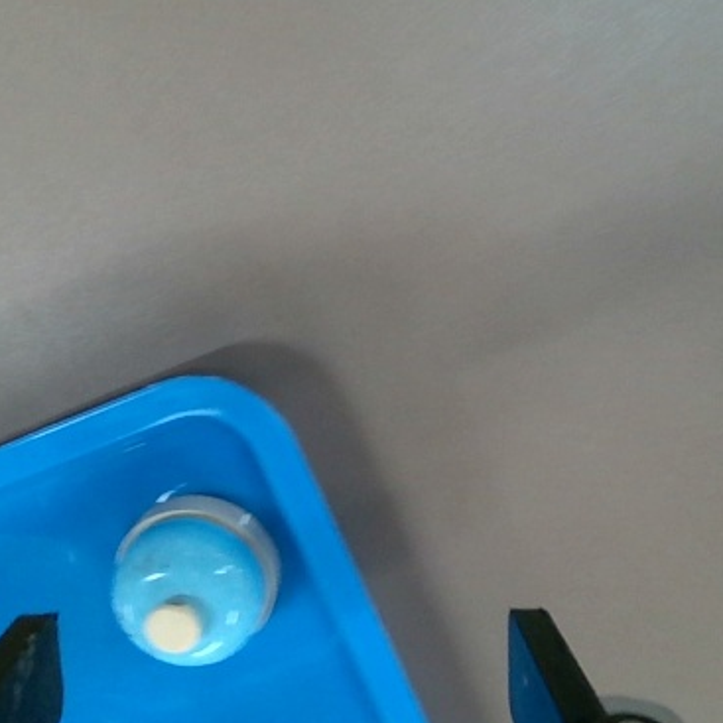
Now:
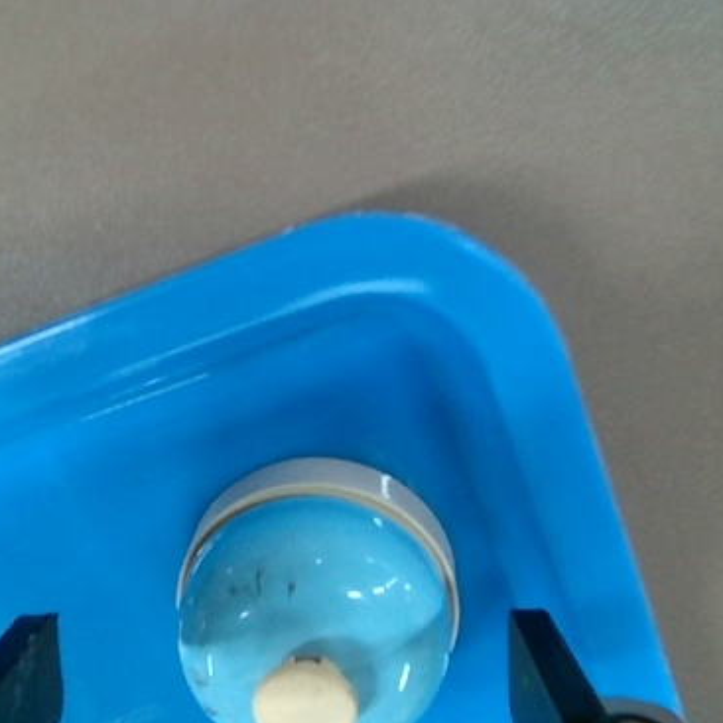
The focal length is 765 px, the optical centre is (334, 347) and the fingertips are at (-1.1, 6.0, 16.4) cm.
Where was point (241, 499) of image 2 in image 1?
[155, 515]
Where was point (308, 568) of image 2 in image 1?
[176, 556]
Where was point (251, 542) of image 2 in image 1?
[149, 542]
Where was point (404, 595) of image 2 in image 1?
[230, 573]
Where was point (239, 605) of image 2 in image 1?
[140, 575]
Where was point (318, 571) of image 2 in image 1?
[182, 558]
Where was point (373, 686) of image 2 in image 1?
[210, 620]
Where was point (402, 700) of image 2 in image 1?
[230, 629]
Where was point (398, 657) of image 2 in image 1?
[226, 605]
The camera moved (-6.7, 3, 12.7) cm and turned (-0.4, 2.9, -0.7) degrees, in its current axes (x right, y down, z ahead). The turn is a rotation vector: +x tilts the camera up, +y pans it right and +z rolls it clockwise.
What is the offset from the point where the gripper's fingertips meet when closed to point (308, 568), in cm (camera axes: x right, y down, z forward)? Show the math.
Match in image 1: (176, 556)
Lens distortion: small
Without the rotation = (176, 556) rotated by (0.4, -2.9, 0.7) degrees = (133, 551)
Disparity in x = 133 - 308 = -175 px
Pixels from centre = 133 - 334 = -201 px
Depth = (focal length * move right - pixels from centre * move ahead) / disparity = (765 * (-6.7) - (-201) * 12.7) / (-175) = (-5125.5 - (-2552.7)) / (-175) = -2572.8 / (-175) = 14.7 cm
Right of the camera = (x - centre x) * depth / focal length = (308 - 334) * 14.7 / 765 = -0.5 cm
Down from the camera = (y - centre y) * depth / focal length = (568 - 347) * 14.7 / 765 = 4.2 cm
Offset = (right, down, depth) - fingertips = (-0.5, 4.2, 14.7) - (-1.1, 6.0, 16.4) = (0.6, -1.8, -1.7) cm
If I closed now, would that point be between the fingertips? no
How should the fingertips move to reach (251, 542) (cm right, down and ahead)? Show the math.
Match in image 1: (149, 542)
Lens distortion: small
Without the rotation = (149, 542) rotated by (0.4, -2.9, 0.7) degrees = (105, 536)
Disparity in x = 105 - 251 = -146 px
Pixels from centre = 105 - 334 = -229 px
Depth = (focal length * move right - pixels from centre * move ahead) / disparity = (765 * (-6.7) - (-229) * 12.7) / (-146) = (-5125.5 - (-2908.3)) / (-146) = -2217.2 / (-146) = 15.2 cm
Right of the camera = (x - centre x) * depth / focal length = (251 - 334) * 15.2 / 765 = -1.6 cm
Down from the camera = (y - centre y) * depth / focal length = (542 - 347) * 15.2 / 765 = 3.9 cm
Offset = (right, down, depth) - fingertips = (-1.6, 3.9, 15.2) - (-1.1, 6.0, 16.4) = (-0.5, -2.1, -1.2) cm
If I closed now, would that point be between the fingertips? no
